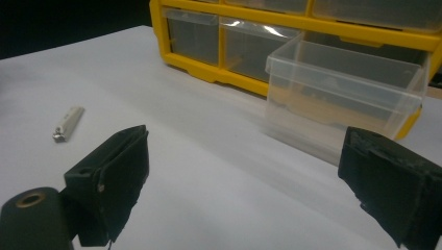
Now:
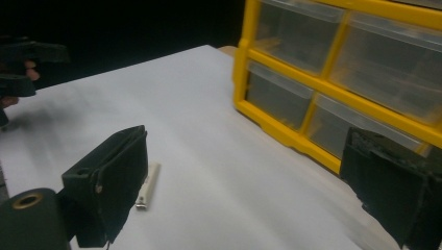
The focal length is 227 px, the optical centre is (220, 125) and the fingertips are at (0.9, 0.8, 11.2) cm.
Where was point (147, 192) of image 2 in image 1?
[66, 125]
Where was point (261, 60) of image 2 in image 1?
[172, 4]
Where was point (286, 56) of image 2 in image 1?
out of view
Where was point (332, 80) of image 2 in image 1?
[228, 2]
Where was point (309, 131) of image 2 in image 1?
[226, 61]
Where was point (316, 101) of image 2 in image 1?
[221, 25]
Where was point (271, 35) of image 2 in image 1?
out of view
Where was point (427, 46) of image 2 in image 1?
out of view
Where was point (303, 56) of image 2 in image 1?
out of view
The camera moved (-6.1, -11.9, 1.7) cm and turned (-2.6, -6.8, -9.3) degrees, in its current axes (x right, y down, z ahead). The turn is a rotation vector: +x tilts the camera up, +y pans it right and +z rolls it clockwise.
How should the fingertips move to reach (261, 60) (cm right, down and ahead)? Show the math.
Same point in image 1: (172, 4)
Lens distortion: small
Without the rotation = (172, 4) rotated by (2.6, 6.8, 9.3) degrees = (220, -12)
Shift in y = -12 − 60 = -72 px
Pixels from centre = -12 − 125 = -137 px
Depth = (focal length × move down − pixels from centre × move ahead) ÷ shift = (227 × (-11.9) − (-137) × 1.7) ÷ (-72) = (-2701.3 − (-232.9)) ÷ (-72) = -2468.4 ÷ (-72) = 34.3 cm
Right of the camera = (x − centre x) × depth ÷ focal length = (261 − 220) × 34.3 ÷ 227 = 6.2 cm
Down from the camera = (y − centre y) × depth ÷ focal length = (60 − 125) × 34.3 ÷ 227 = -9.8 cm
Offset = (right, down, depth) − fingertips = (6.2, -9.8, 34.3) − (0.9, 0.8, 11.2) = (5.3, -10.6, 23.1) cm
Between the fingers? no
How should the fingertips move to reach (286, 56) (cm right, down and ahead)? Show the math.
Same point in image 1: out of view, so can't triangulate
Depth ≈ 30.9 cm
Right of the camera = (x − centre x) × depth ÷ focal length = (286 − 220) × 30.9 ÷ 227 = 9.0 cm
Down from the camera = (y − centre y) × depth ÷ focal length = (56 − 125) × 30.9 ÷ 227 = -9.4 cm
Offset = (right, down, depth) − fingertips = (9.0, -9.4, 30.9) − (0.9, 0.8, 11.2) = (8.1, -10.2, 19.7) cm
Between the fingers? no
